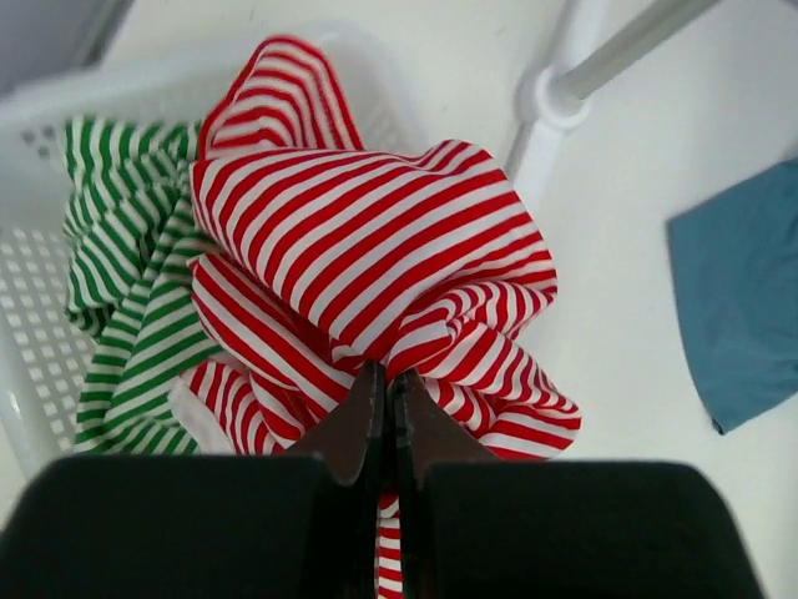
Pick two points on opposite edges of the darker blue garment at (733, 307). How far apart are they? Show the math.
Actual size ≈ 22.8 cm
Edges: (733, 187), (733, 427)
Apparent size = 427 − 187 = 240 px
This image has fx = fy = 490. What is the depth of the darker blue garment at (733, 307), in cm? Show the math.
Depth = focal length × actual size / apparent size = 490 × 22.8 / 240 = 46.5 cm
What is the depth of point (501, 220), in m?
0.168
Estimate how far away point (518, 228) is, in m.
0.170
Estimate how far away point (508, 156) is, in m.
0.413
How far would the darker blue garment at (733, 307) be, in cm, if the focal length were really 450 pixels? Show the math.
Depth = focal length × actual size / apparent size = 450 × 22.8 / 240 = 42.8 cm
